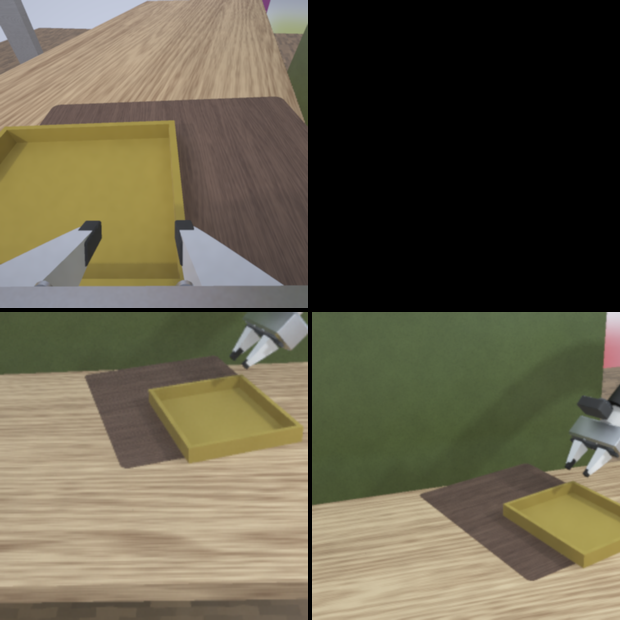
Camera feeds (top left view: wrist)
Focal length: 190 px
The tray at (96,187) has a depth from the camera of 212 mm.
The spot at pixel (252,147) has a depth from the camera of 246 mm.
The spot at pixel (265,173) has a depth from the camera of 216 mm.
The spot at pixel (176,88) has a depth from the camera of 368 mm.
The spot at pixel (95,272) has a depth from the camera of 153 mm.
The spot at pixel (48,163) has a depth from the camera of 241 mm.
